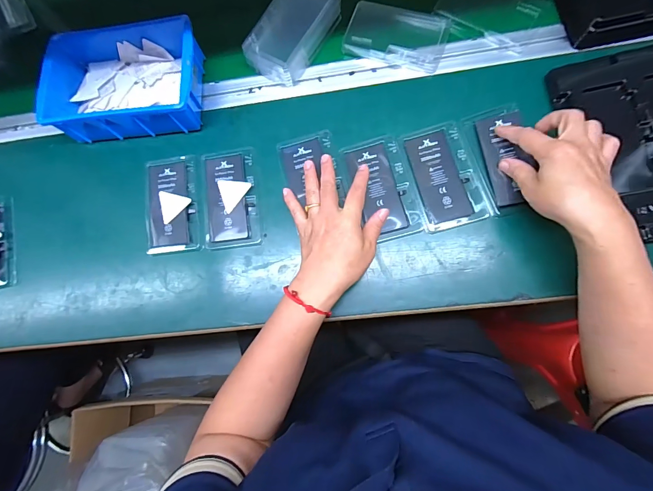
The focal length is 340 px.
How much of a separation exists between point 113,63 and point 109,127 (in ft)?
0.365

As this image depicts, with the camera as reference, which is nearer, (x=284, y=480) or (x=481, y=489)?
(x=481, y=489)

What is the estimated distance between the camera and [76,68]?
1.495 ft

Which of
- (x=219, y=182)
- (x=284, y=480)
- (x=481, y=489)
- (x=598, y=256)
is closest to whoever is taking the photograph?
(x=481, y=489)

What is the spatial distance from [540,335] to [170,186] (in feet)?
2.643

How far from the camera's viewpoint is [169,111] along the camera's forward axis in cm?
40.2

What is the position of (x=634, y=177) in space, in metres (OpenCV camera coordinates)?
(0.350, -0.078, 0.406)

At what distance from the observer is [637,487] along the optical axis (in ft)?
0.658

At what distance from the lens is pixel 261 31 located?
44.1 centimetres

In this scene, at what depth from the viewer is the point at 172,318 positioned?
43.3 centimetres

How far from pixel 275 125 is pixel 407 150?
0.174 meters

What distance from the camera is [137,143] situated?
0.468m

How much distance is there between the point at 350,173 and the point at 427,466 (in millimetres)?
311

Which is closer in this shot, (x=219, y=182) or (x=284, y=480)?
(x=284, y=480)

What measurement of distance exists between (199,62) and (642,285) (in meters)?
0.544

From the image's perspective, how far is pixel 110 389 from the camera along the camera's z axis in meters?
1.016

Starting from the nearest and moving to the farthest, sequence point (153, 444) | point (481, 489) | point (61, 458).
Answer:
1. point (481, 489)
2. point (153, 444)
3. point (61, 458)

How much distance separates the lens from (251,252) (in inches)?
16.90

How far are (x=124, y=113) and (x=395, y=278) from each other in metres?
0.391

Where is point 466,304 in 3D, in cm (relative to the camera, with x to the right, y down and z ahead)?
(16.2, 6.8, 40.8)

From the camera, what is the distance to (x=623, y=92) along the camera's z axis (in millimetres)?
409

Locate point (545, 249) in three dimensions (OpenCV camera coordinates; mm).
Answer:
(245, 4, 396)

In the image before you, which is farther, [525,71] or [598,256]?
[525,71]
